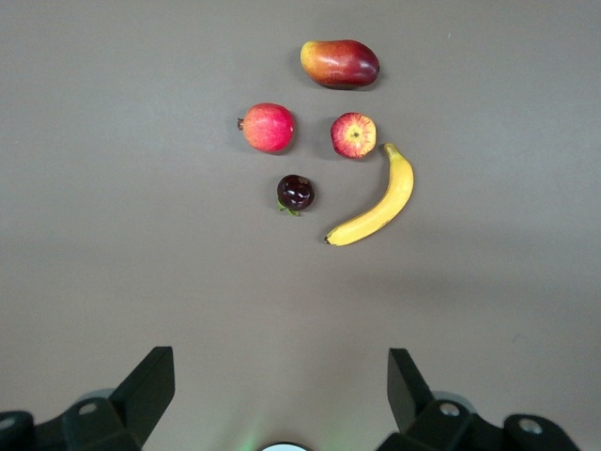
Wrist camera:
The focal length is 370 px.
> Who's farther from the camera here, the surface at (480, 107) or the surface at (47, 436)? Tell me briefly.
The surface at (480, 107) is deeper.
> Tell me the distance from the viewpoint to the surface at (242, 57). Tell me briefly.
591 mm or so.
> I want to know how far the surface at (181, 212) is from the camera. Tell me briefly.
642 mm, roughly.
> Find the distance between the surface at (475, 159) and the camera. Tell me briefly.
I'd say 599 mm.
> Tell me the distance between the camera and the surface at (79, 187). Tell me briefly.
Around 645 mm.
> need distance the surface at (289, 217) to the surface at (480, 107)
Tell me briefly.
Roughly 360 mm.
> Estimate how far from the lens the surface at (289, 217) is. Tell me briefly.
Depth: 634 mm.
